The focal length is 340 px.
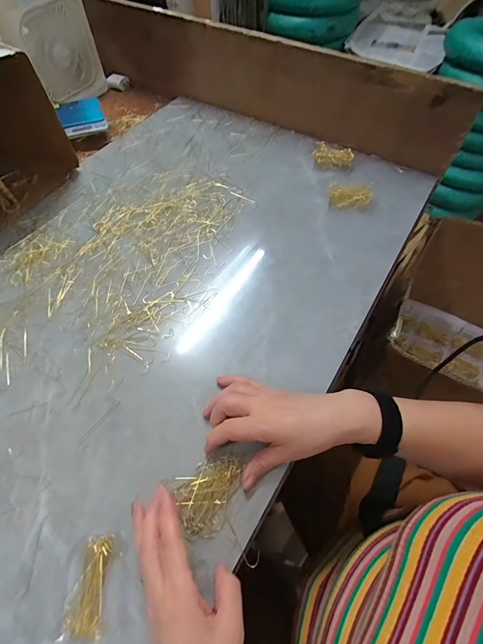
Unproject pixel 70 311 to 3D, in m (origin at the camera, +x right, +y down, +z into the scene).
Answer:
(-0.239, -0.014, 0.468)

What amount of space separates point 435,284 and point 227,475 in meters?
0.700

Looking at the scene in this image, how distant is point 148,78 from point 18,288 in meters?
0.697

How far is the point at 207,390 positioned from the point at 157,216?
0.329 metres

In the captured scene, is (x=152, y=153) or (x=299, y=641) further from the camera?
(x=152, y=153)

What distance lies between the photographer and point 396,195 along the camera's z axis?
0.587 meters

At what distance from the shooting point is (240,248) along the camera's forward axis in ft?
1.731

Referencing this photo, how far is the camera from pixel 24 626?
0.955 feet

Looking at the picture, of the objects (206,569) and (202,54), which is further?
(202,54)

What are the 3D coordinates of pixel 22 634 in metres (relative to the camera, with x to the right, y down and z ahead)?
(-0.189, 0.269, 0.289)

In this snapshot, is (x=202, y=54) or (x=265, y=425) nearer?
(x=265, y=425)

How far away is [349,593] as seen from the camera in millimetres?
347

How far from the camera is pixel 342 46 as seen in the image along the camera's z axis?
1609 mm

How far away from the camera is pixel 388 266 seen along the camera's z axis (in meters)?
0.514

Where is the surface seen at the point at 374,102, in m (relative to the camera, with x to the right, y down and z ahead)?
(0.243, -0.403, 0.614)

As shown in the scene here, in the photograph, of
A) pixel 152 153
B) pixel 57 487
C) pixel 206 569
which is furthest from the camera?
pixel 152 153

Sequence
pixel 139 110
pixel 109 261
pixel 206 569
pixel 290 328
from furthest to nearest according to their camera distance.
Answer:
1. pixel 139 110
2. pixel 109 261
3. pixel 290 328
4. pixel 206 569

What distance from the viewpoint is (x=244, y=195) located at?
60.9 cm

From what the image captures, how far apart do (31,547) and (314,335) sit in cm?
38.6

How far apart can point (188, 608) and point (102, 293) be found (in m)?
0.382

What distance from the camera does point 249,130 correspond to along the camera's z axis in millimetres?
731

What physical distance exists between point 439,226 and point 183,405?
616 millimetres

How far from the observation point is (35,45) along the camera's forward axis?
72.4 centimetres
